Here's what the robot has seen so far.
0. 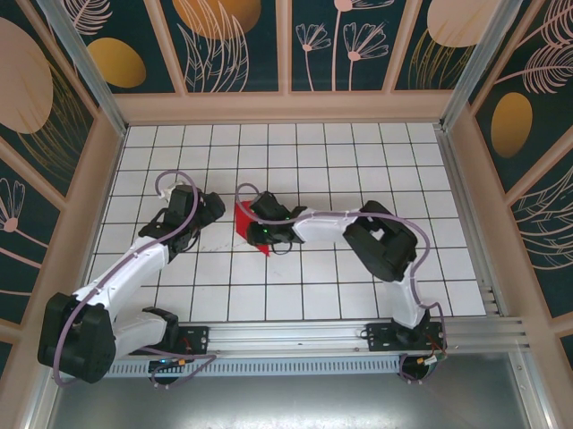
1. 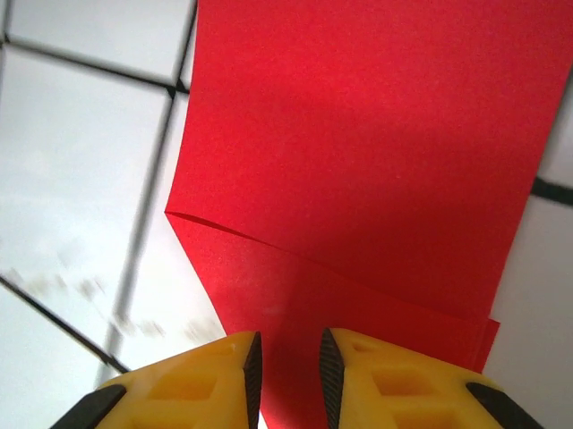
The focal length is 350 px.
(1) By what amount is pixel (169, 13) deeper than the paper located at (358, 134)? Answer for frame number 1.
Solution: 2.5 cm
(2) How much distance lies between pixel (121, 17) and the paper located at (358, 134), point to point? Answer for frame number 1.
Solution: 9.6 cm
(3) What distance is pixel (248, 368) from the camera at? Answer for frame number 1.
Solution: 7.8 cm
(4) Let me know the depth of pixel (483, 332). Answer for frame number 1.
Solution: 7.8 cm
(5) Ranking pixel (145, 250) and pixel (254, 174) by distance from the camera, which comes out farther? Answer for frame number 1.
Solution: pixel (145, 250)
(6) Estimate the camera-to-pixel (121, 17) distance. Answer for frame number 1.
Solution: 12.1 cm
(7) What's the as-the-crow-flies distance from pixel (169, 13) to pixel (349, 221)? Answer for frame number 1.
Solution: 8.8 cm
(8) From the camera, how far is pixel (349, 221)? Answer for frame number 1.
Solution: 8.9 cm
